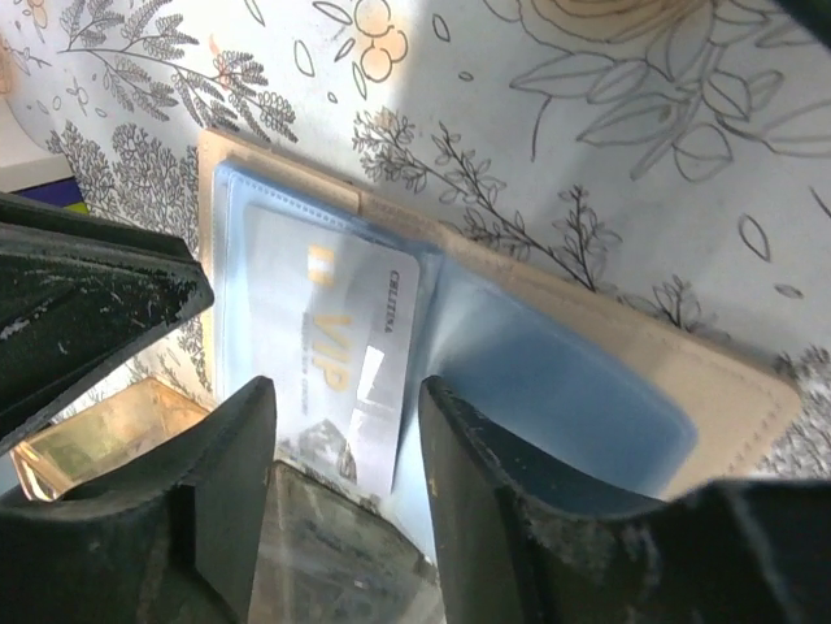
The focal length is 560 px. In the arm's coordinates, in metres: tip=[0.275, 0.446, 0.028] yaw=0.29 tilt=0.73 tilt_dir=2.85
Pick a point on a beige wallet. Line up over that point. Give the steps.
Beige wallet: pixel (739, 402)
Where the gripper would land: (375, 364)
Error right in the image ≈ 0.083 m
Error up in the image ≈ 0.019 m (measured parallel to the ground, though from here the point appears below the landing spot)
Image right, in the arm's axes = (cos(yaw), sin(yaw)) = (cos(0.29), sin(0.29)) = (0.958, 0.286)
Image up, in the arm's axes = (-sin(yaw), cos(yaw)) = (-0.286, 0.958)
Move = error right × image right + error up × image up = 0.083 × (0.958, 0.286) + 0.019 × (-0.286, 0.958) = (0.074, 0.042) m
Goal = tip + move = (0.275, 0.446) + (0.074, 0.042) = (0.349, 0.488) m
Distance to move = √(0.074² + 0.042²) = 0.085 m
Lined up to begin with (within 0.02 m)? 0.085 ≥ 0.02, so no
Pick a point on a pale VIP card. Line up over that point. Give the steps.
Pale VIP card: pixel (334, 282)
Where the gripper would land: (375, 364)
Error right in the image ≈ -0.014 m
Error up in the image ≈ 0.022 m
Image right, in the arm's axes = (cos(yaw), sin(yaw)) = (cos(0.29), sin(0.29)) = (0.958, 0.286)
Image up, in the arm's axes = (-sin(yaw), cos(yaw)) = (-0.286, 0.958)
Move = error right × image right + error up × image up = -0.014 × (0.958, 0.286) + 0.022 × (-0.286, 0.958) = (-0.020, 0.017) m
Goal = tip + move = (0.275, 0.446) + (-0.020, 0.017) = (0.255, 0.463) m
Distance to move = √((-0.020)² + 0.017²) = 0.026 m
Lined up to begin with (within 0.02 m)? 0.026 ≥ 0.02, so no
